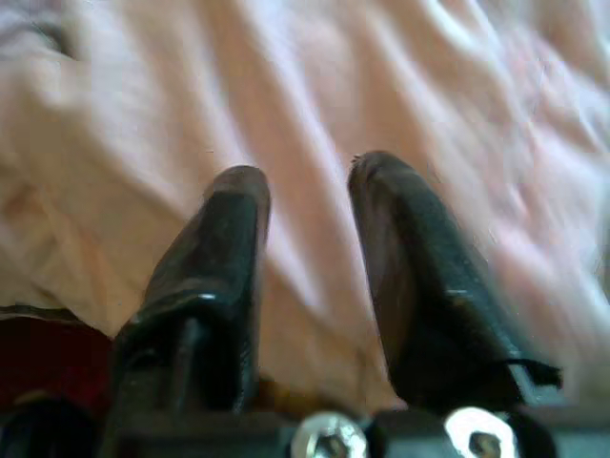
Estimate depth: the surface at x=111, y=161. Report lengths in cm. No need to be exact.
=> The surface at x=111, y=161 sits about 13 cm away.
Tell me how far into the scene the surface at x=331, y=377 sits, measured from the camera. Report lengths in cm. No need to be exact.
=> Looks like 14 cm.
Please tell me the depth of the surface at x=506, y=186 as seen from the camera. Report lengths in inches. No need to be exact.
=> The surface at x=506, y=186 sits about 5 in away.
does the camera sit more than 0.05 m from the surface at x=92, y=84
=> Yep
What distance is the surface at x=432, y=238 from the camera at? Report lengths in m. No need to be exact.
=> Roughly 0.06 m from the viewpoint.
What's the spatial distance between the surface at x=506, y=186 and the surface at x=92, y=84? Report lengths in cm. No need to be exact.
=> 14 cm or so.
